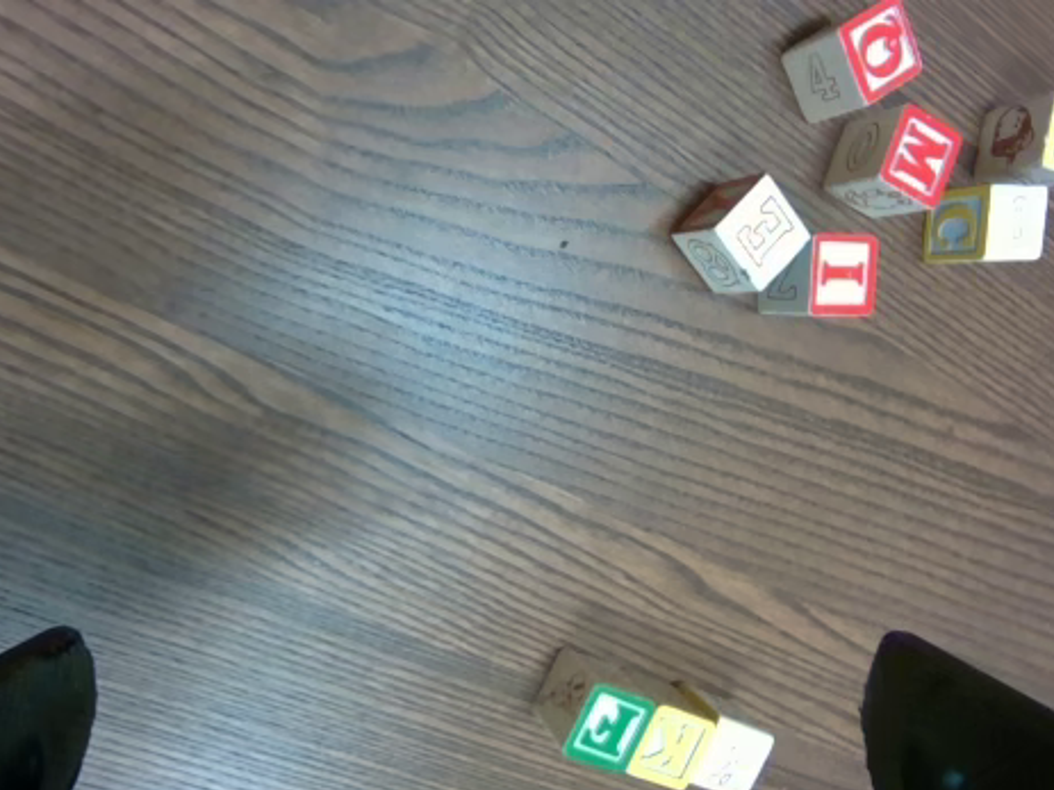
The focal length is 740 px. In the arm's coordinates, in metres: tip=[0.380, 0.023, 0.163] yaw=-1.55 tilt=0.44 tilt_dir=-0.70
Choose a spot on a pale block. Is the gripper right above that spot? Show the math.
Pale block: pixel (1041, 140)
Spot straight below the gripper: (318, 446)
Gap right in the image ~ 0.285 m
Gap up in the image ~ 0.120 m
Image right, in the arm's axes = (cos(yaw), sin(yaw)) = (cos(-1.55), sin(-1.55)) = (0.021, -1.000)
Image up, in the arm's axes = (-sin(yaw), cos(yaw)) = (1.000, 0.021)
Move = gap right * image right + gap up * image up = 0.285 * (0.021, -1.000) + 0.120 * (1.000, 0.021) = (0.126, -0.282) m
Goal = tip + move = (0.380, 0.023) + (0.126, -0.282) = (0.506, -0.259) m
Distance to move = sqrt(0.126**2 + (-0.282)**2) = 0.309 m
Lined up (within 0.02 m)? 0.309 >= 0.02, so no
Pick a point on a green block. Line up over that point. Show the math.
Green block: pixel (615, 713)
Spot straight below the gripper: (318, 446)
Gap right in the image ~ 0.103 m
Gap up in the image ~ -0.099 m
Image right, in the arm's axes = (cos(yaw), sin(yaw)) = (cos(-1.55), sin(-1.55)) = (0.021, -1.000)
Image up, in the arm's axes = (-sin(yaw), cos(yaw)) = (1.000, 0.021)
Move = gap right * image right + gap up * image up = 0.103 * (0.021, -1.000) + (-0.099) * (1.000, 0.021) = (-0.097, -0.105) m
Goal = tip + move = (0.380, 0.023) + (-0.097, -0.105) = (0.283, -0.082) m
Distance to move = sqrt((-0.097)**2 + (-0.105)**2) = 0.143 m
Lined up to begin with (within 0.02 m)? 0.143 >= 0.02, so no
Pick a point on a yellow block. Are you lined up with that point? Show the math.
Yellow block: pixel (672, 750)
Spot straight below the gripper: (318, 446)
Gap right in the image ~ 0.129 m
Gap up in the image ~ -0.118 m
Image right, in the arm's axes = (cos(yaw), sin(yaw)) = (cos(-1.55), sin(-1.55)) = (0.021, -1.000)
Image up, in the arm's axes = (-sin(yaw), cos(yaw)) = (1.000, 0.021)
Move = gap right * image right + gap up * image up = 0.129 * (0.021, -1.000) + (-0.118) * (1.000, 0.021) = (-0.115, -0.131) m
Goal = tip + move = (0.380, 0.023) + (-0.115, -0.131) = (0.265, -0.108) m
Distance to move = sqrt((-0.115)**2 + (-0.131)**2) = 0.174 m
Lined up (within 0.02 m)? 0.174 >= 0.02, so no
